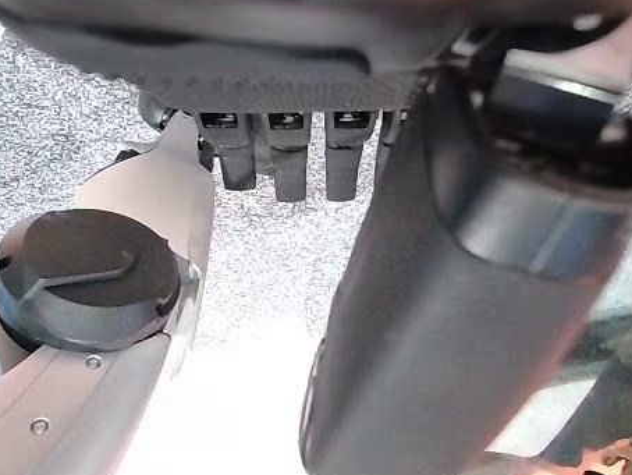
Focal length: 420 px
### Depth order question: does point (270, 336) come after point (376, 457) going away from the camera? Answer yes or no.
yes

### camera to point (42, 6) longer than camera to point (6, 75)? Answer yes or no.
no

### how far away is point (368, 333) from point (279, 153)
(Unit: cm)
9.2 centimeters

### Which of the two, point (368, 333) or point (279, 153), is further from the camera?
point (279, 153)

